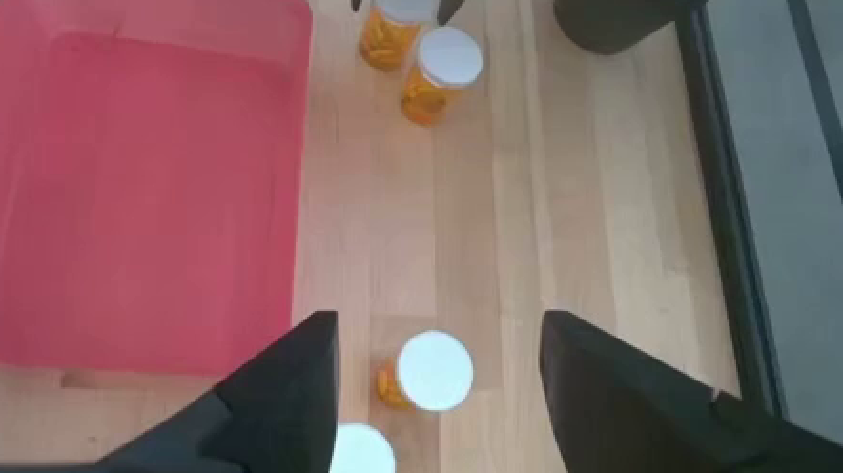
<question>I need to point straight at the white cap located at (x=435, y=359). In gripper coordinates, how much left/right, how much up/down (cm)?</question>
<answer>Go 2.8 cm to the right and 13.3 cm down.</answer>
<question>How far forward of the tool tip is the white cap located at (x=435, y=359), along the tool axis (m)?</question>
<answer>0.213 m forward.</answer>
